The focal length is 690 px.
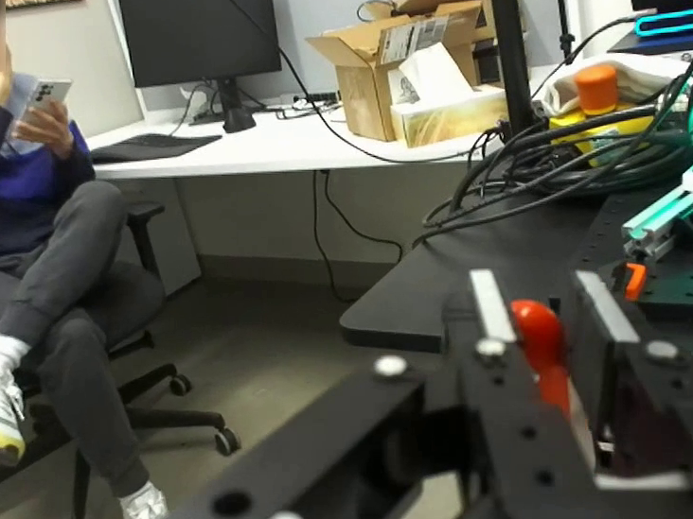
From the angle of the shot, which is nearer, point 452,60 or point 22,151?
point 452,60

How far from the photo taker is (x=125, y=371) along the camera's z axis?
235.0 cm

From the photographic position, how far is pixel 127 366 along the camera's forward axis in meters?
2.391

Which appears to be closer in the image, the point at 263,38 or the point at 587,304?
the point at 587,304

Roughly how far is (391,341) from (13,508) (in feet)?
5.388

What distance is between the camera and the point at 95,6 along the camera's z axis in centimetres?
251.3

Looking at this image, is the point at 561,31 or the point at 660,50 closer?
the point at 660,50

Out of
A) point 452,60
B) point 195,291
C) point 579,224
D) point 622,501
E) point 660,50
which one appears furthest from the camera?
point 195,291

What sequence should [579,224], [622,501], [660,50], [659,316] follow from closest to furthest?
[622,501] → [659,316] → [579,224] → [660,50]

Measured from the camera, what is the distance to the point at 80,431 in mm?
1421

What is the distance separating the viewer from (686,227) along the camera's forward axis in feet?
1.557

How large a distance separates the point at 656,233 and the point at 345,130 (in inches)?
52.90

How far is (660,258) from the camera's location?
1.555 feet

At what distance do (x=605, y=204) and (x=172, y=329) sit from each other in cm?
227.1

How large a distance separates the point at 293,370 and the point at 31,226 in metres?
0.846

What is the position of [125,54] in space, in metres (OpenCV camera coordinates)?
(-0.805, -0.755, 2.607)

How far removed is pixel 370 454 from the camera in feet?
0.362

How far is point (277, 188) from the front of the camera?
2.627m

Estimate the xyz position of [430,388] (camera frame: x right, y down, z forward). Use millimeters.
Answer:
(15, 23, 124)

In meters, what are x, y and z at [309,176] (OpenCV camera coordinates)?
(-0.132, -0.302, 2.523)

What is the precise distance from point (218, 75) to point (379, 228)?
0.743 m

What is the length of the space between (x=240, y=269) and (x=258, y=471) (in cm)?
285.8

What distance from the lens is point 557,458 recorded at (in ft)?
0.302
